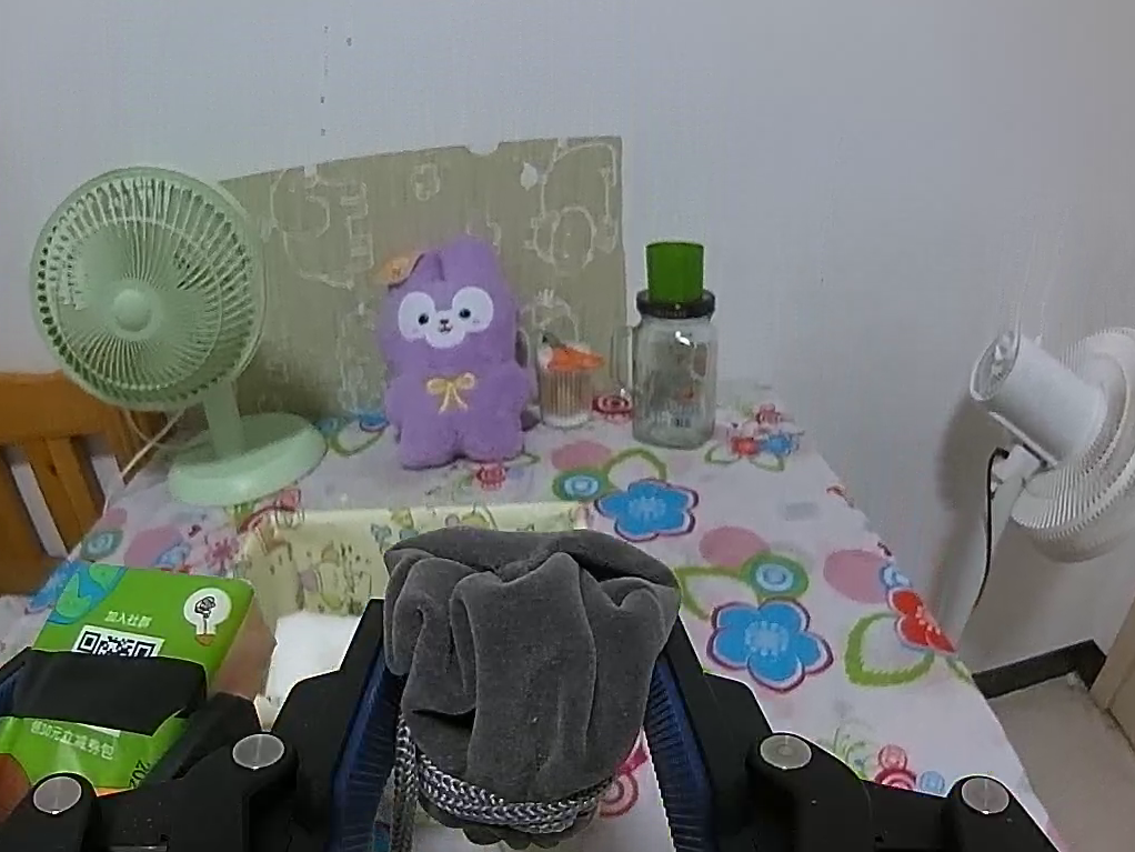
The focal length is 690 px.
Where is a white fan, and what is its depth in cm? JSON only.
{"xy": [1095, 421], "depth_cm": 55.6}
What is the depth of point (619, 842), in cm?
28.9
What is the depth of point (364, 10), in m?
0.569
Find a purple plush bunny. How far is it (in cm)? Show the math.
Pixel: (448, 326)
Endpoints: (385, 358), (515, 346)
Size in the image = sqrt((515 - 385)^2 + (358 - 346)^2) = 131 px
Actual size ≈ 12.3 cm
Distance = focal length * actual size / size in the image = 690 * 12.3 / 131 = 64.8 cm
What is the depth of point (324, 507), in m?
0.593
